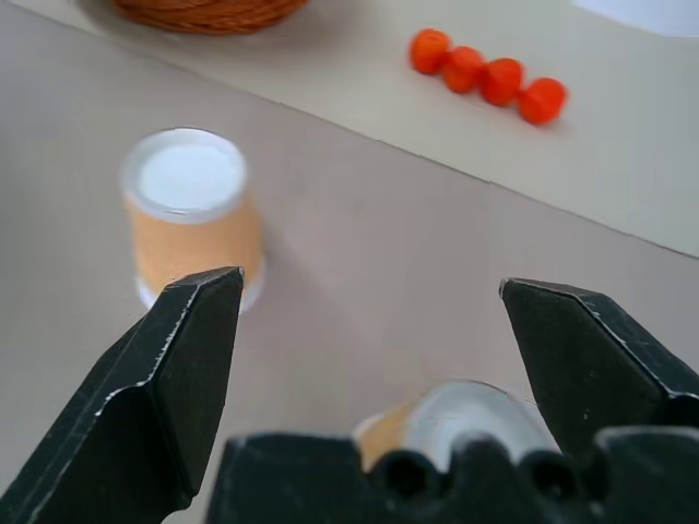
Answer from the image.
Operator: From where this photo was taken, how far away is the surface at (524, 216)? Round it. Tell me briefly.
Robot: 34 cm or so.
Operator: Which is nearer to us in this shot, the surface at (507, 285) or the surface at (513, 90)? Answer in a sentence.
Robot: The surface at (507, 285) sits closer.
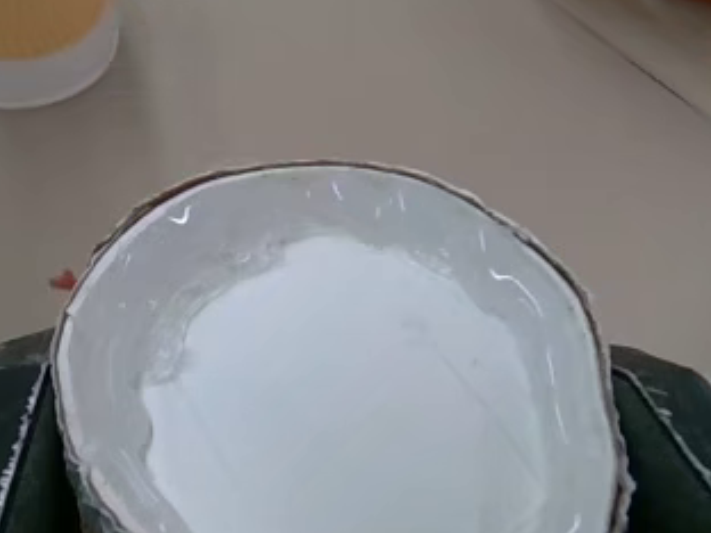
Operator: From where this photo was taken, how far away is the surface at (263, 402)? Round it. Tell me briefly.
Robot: 8 cm or so.
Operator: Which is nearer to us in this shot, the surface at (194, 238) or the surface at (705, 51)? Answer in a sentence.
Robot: The surface at (194, 238) sits closer.
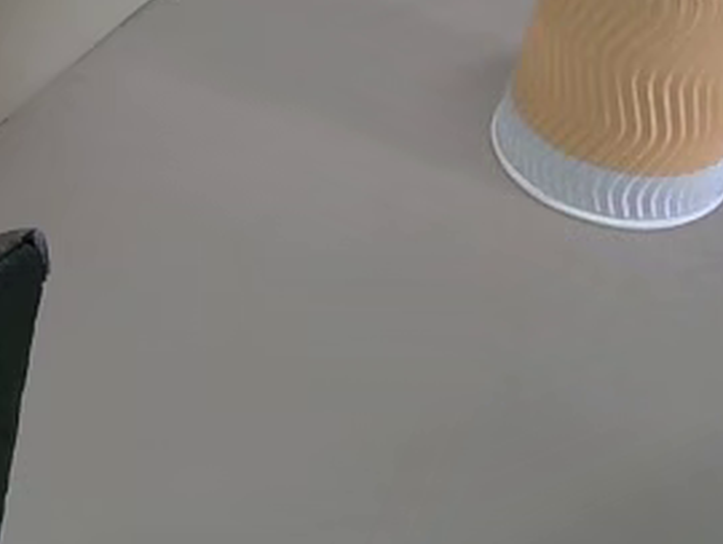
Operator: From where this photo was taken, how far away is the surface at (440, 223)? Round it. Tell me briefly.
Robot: 30 cm or so.
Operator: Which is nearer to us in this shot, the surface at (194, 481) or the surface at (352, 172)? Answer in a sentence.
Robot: The surface at (194, 481) sits closer.
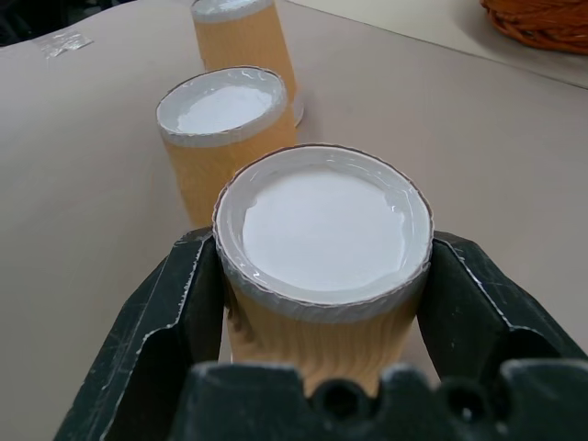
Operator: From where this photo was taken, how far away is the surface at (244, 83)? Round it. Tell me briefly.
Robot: 16 cm or so.
